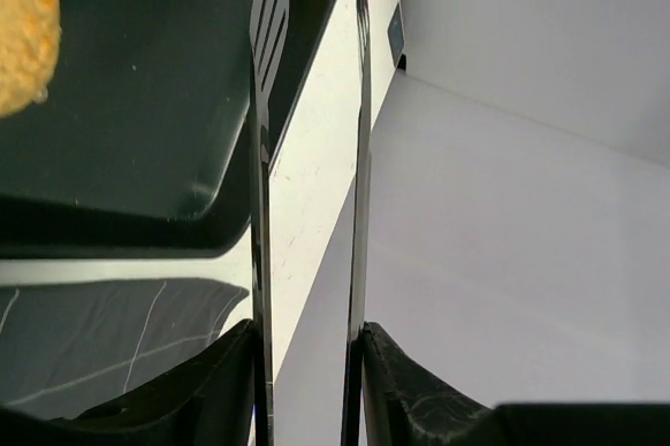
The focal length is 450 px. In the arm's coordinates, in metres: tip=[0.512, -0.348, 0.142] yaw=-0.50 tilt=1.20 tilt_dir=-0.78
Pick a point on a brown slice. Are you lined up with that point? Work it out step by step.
Brown slice: pixel (13, 35)
Where the gripper would land if it went straight down: (69, 237)
Offset right in the picture: about 0.018 m, ignoring height (the point only appears left of the landing spot because of the viewpoint)
Offset up in the picture: about 0.074 m
Picture right, in the arm's axes = (cos(yaw), sin(yaw)) = (cos(-0.50), sin(-0.50)) = (0.878, -0.479)
Picture up, in the arm's axes = (-sin(yaw), cos(yaw)) = (0.479, 0.878)
Move = offset right * picture right + offset up * picture up = 0.018 * (0.878, -0.479) + 0.074 * (0.479, 0.878) = (0.051, 0.056) m
Goal = tip + move = (0.512, -0.348) + (0.051, 0.056) = (0.563, -0.292) m
Distance to move = sqrt(0.051^2 + 0.056^2) = 0.076 m
Lined up (within 0.02 m)? 0.076 >= 0.02, so no
